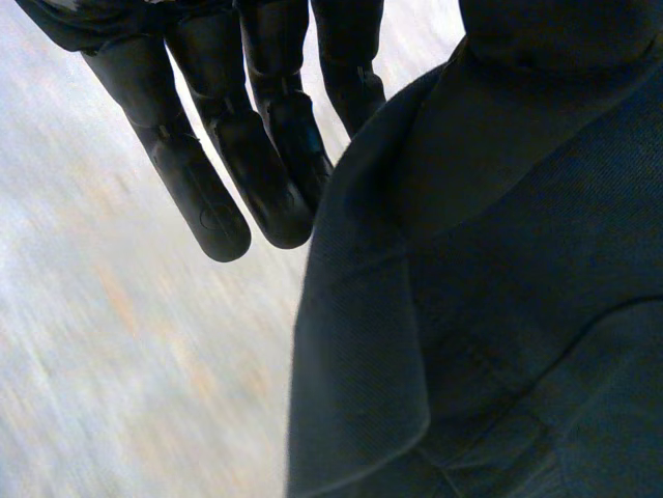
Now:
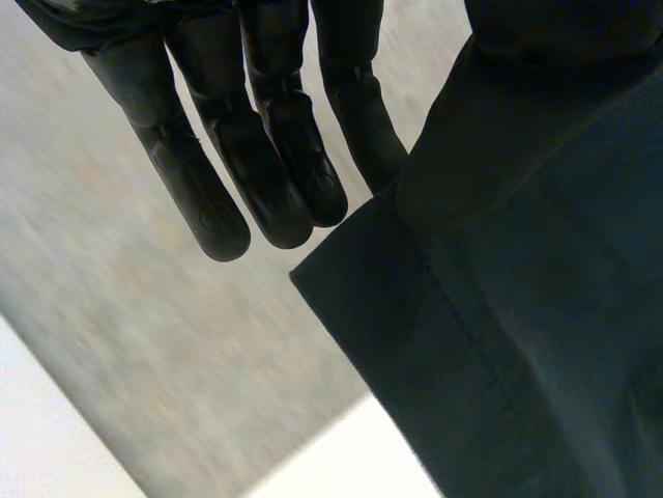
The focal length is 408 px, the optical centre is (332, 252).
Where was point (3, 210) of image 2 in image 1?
[20, 353]
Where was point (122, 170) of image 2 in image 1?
[164, 304]
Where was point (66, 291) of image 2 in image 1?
[69, 467]
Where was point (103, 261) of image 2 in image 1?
[122, 426]
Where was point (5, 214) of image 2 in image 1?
[21, 358]
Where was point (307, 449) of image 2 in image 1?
out of view
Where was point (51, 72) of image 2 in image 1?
[105, 195]
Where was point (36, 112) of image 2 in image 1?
[81, 238]
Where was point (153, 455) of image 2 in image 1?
out of view
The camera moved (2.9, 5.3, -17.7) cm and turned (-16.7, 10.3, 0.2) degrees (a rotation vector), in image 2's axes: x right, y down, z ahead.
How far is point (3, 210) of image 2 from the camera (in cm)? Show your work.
Same point in image 1: (20, 353)
Lens distortion: small
Without the rotation = (20, 353) rotated by (16.7, -10.3, -0.2) degrees = (-102, 240)
Disparity in x = -102 - 3 = -105 px
Pixels from centre = -102 - 332 = -434 px
Depth = (focal length * move right - pixels from centre * move ahead) / disparity = (408 * 2.9 - (-434) * (-17.7)) / (-105) = (1183.2 - 7681.8) / (-105) = -6498.6 / (-105) = 61.9 cm
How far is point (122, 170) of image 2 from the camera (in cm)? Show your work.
Same point in image 1: (164, 304)
Lens distortion: small
Without the rotation = (164, 304) rotated by (16.7, -10.3, -0.2) degrees = (69, 184)
Disparity in x = 69 - 122 = -53 px
Pixels from centre = 69 - 332 = -263 px
Depth = (focal length * move right - pixels from centre * move ahead) / disparity = (408 * 2.9 - (-263) * (-17.7)) / (-53) = (1183.2 - 4655.1) / (-53) = -3471.9 / (-53) = 65.5 cm
